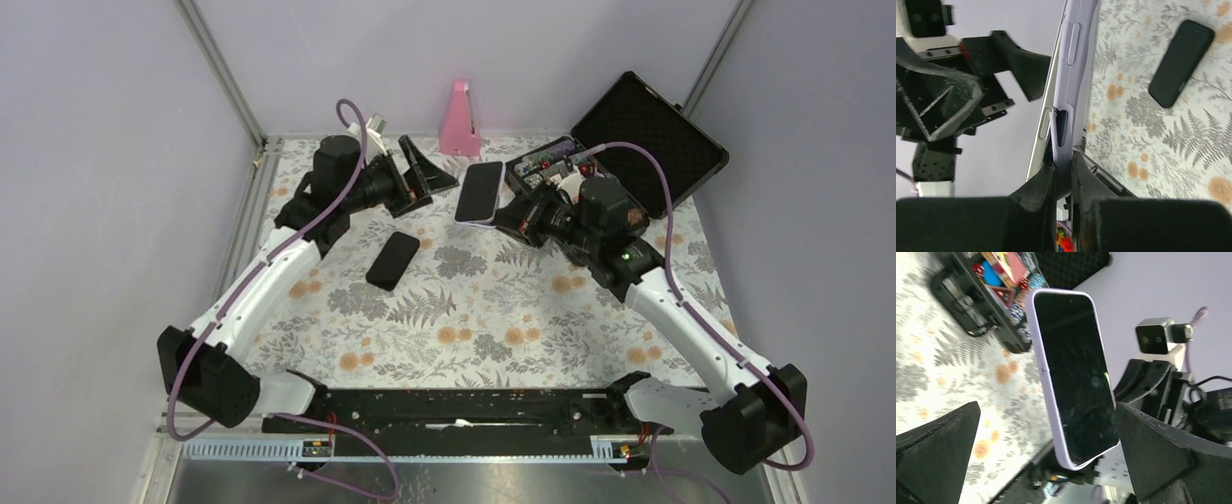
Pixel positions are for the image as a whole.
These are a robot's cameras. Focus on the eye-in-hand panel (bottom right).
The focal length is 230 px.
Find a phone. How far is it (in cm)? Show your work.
Position in the image: (1073, 376)
Endpoints: (1056, 288), (1091, 460)
Size in the image = √((1091 − 1056)² + (460 − 288)²) = 176 px
Actual size ≈ 15.1 cm
Depth = focal length × actual size ÷ size in the image = 230 × 15.1 ÷ 176 = 19.7 cm
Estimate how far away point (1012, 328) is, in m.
0.497
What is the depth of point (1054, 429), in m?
0.186
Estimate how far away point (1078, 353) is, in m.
0.203
